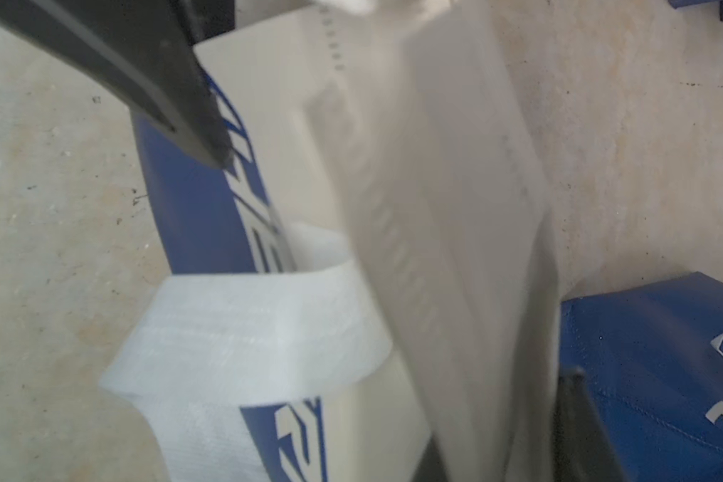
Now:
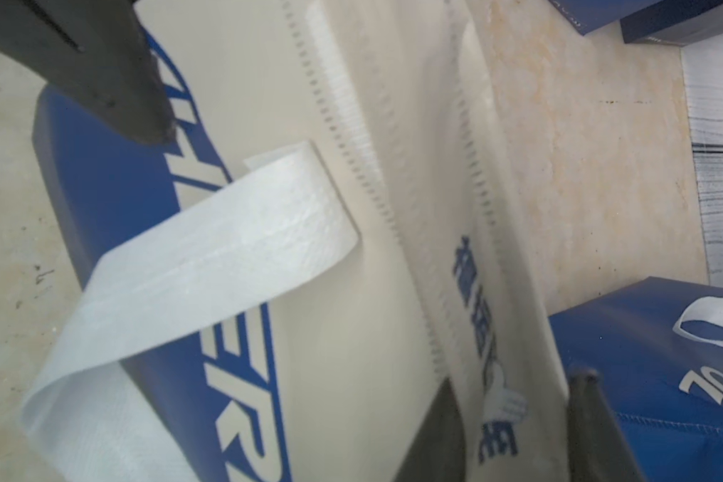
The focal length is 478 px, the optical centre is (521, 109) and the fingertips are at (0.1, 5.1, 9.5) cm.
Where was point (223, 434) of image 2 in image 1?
[279, 425]
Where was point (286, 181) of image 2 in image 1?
[329, 291]
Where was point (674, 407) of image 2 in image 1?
[696, 428]
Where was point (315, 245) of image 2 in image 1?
[347, 358]
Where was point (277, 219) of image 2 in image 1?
[314, 327]
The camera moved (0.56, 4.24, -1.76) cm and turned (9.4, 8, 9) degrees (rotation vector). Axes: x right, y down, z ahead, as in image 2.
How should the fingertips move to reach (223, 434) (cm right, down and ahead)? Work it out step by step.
Same point in image 1: (279, 425)
Lens distortion: small
With the camera's turn undone = (279, 425) rotated by (-9.4, -8, -9) degrees = (216, 640)
Disparity in y = 640 - 434 = 206 px
Pixels from centre = 640 - 109 = 531 px
Depth = (focal length × move down - pixels from centre × move ahead) / disparity = (478 × 4.24 - 531 × (-1.76)) / 206 = (2026.72 - (-934.56)) / 206 = 2961.28 / 206 = 14.4 cm
Right of the camera ≈ -9.0 cm
Down from the camera ≈ 9.1 cm
From the fingertips = (right, down, depth) - fingertips = (-9.0, 9.1, 14.4) - (0.1, 5.1, 9.5) = (-9.1, 4.0, 4.9) cm
Between the fingers? no
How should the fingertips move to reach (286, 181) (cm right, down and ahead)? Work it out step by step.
Same point in image 1: (329, 291)
Lens distortion: small
With the camera's turn undone = (329, 291) rotated by (-9.4, -8, -9) degrees = (268, 444)
Disparity in y = 444 - 181 = 263 px
Pixels from centre = 444 - 109 = 335 px
Depth = (focal length × move down - pixels from centre × move ahead) / disparity = (478 × 4.24 - 335 × (-1.76)) / 263 = (2026.72 - (-589.6)) / 263 = 2616.32 / 263 = 9.9 cm
Right of the camera = (x - centre x) × depth / focal length = (286 - 521) × 9.9 / 478 = -4.9 cm
Down from the camera = (y - centre y) × depth / focal length = (181 - 109) × 9.9 / 478 = 1.5 cm
From the fingertips = (right, down, depth) - fingertips = (-4.9, 1.5, 9.9) - (0.1, 5.1, 9.5) = (-5.0, -3.6, 0.4) cm
Between the fingers? no
